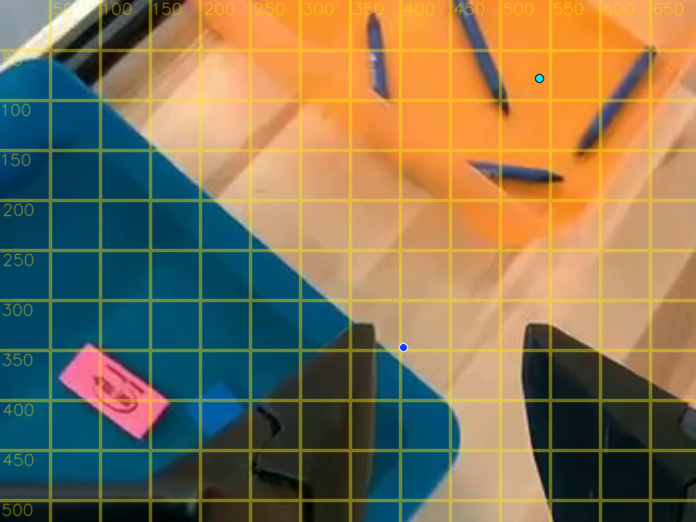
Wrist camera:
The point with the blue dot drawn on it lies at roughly thirty-three centimetres from the camera.
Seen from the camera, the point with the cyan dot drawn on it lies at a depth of thirty-seven centimetres.
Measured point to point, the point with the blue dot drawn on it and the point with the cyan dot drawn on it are eighteen centimetres apart.
